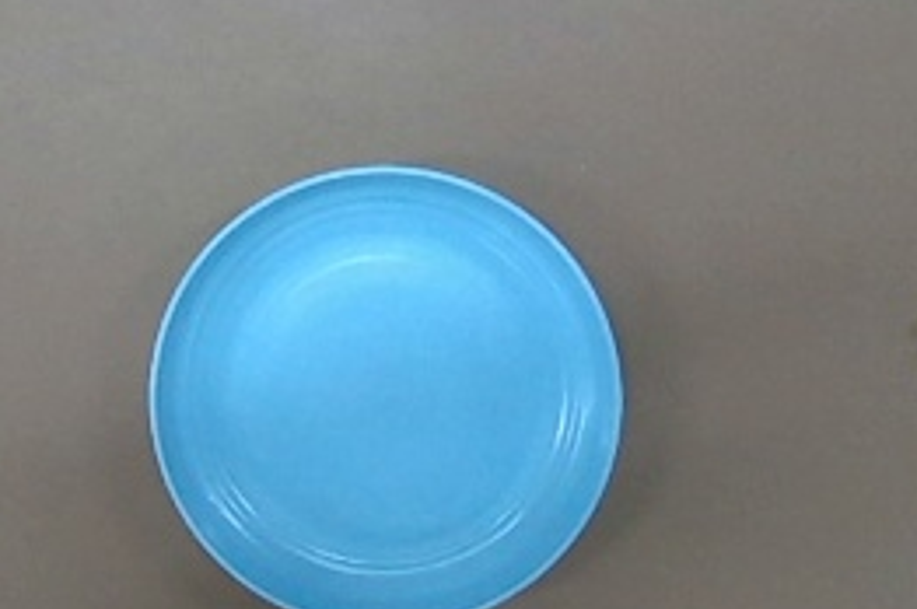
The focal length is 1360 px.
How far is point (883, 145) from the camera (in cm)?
58.1
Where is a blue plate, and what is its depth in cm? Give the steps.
Location: (386, 379)
Endpoints: (152, 399), (621, 399)
Span in the image = 621 − 152 = 469 px
Real span ≈ 19.7 cm
Distance = focal length × real span / span in the image = 1360 × 19.7 / 469 = 57.1 cm
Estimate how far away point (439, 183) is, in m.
0.567
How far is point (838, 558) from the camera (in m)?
0.590
